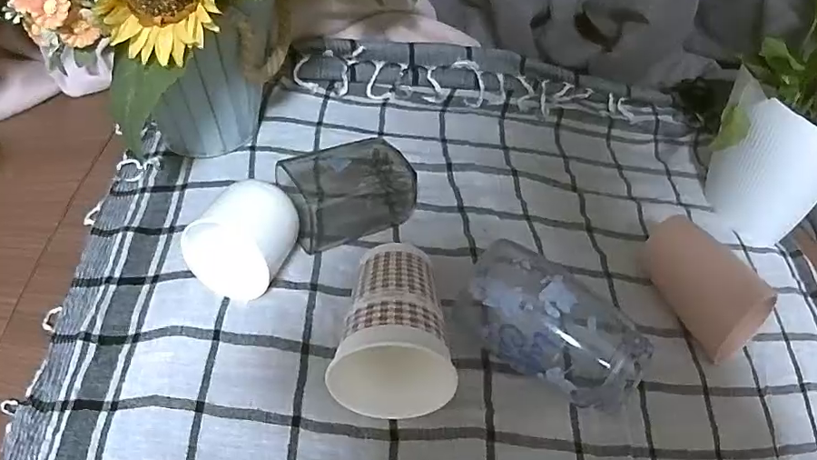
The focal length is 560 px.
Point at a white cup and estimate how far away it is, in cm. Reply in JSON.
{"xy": [241, 239], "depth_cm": 35.7}
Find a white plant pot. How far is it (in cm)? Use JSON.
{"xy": [776, 171], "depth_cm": 38.7}
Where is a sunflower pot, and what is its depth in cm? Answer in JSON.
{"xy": [209, 98], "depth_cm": 44.6}
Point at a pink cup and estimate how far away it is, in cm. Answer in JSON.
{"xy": [708, 289], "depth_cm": 34.6}
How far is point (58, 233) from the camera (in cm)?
44.9
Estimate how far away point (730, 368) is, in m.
0.37
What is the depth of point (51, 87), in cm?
58.8
